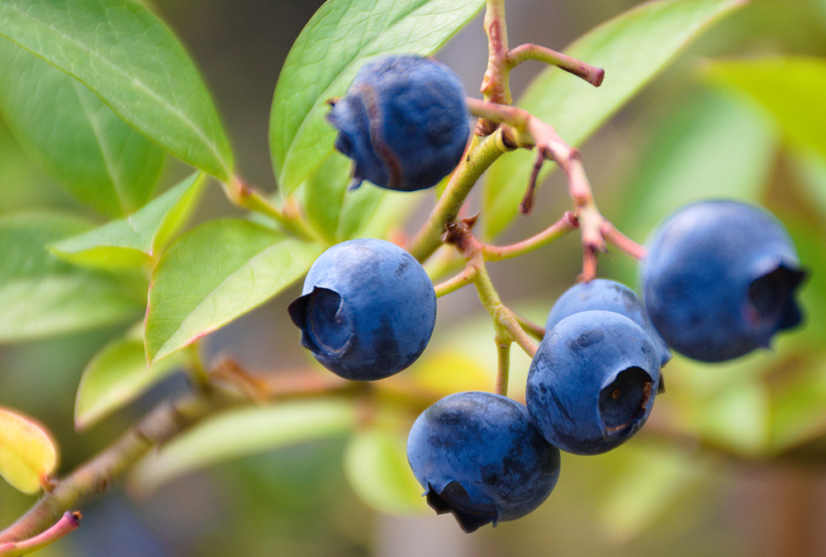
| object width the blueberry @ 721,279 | 1.5 cm. |
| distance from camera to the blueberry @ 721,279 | 9.5 cm. |
